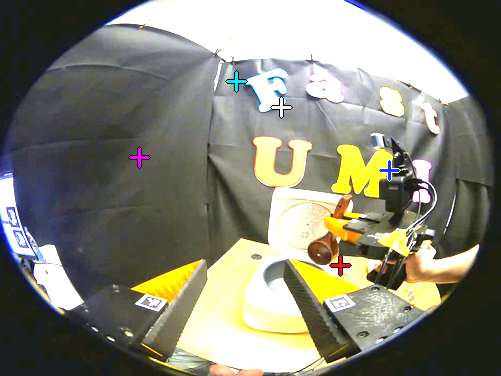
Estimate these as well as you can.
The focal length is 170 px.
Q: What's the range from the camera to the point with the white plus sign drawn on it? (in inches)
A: ~31.9 inches.
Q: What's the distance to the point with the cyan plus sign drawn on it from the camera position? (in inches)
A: ~32.3 inches.
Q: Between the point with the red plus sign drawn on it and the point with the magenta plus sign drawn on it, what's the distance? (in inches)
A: ~38.5 inches.
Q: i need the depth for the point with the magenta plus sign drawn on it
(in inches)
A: ~20.6 inches.
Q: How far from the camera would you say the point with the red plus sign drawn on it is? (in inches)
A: ~23.2 inches.
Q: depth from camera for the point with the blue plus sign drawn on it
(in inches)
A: ~26.3 inches.
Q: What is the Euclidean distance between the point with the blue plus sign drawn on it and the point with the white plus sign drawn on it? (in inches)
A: ~28.1 inches.
